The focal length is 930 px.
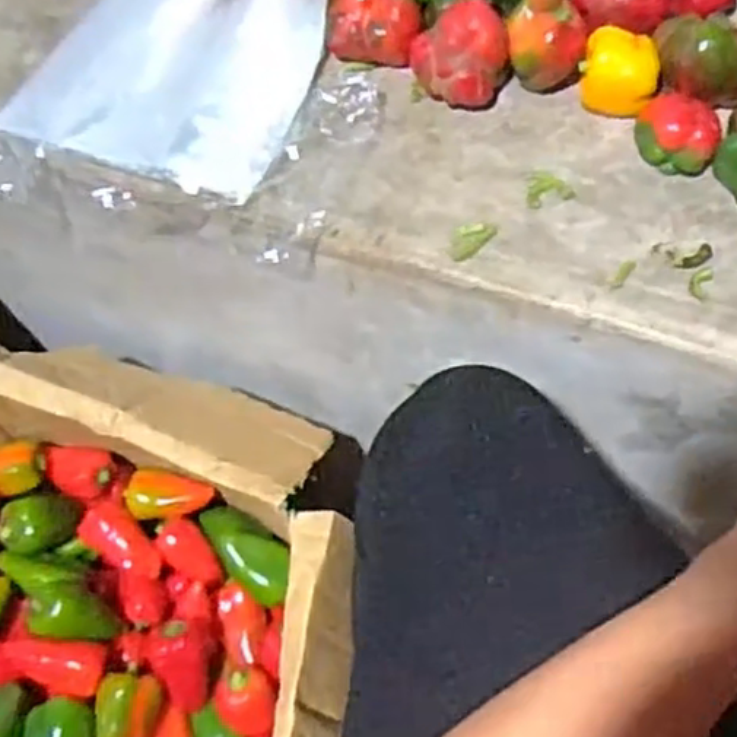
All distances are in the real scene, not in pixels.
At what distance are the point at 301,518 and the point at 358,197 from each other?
0.21 m

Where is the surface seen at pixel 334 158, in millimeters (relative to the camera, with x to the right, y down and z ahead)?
(-21, -135, 592)

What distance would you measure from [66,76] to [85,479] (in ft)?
1.00

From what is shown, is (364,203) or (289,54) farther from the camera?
(289,54)

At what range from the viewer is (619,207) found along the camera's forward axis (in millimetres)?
570

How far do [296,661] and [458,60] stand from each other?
0.39 m

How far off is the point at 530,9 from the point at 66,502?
1.656ft

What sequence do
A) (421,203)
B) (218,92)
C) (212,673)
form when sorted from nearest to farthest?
1. (421,203)
2. (218,92)
3. (212,673)

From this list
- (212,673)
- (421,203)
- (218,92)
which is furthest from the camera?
(212,673)

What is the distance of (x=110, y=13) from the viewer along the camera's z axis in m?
0.65

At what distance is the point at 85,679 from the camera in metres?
0.68

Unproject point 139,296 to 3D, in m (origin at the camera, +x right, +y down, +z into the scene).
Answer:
(-0.177, -0.057, 0.739)

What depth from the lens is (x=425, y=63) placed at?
59.7cm

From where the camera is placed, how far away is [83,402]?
663 mm

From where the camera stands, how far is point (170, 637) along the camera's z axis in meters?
0.70

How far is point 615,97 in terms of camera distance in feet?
1.94

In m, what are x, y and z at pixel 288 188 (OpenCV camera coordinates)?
(-0.050, -0.114, 0.586)

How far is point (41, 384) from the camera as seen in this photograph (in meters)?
0.67

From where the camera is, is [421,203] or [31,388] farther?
[31,388]

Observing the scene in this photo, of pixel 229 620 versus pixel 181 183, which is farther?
pixel 229 620

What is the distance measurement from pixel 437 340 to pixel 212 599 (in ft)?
0.95

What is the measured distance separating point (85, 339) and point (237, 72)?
327 millimetres

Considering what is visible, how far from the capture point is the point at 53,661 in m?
0.68
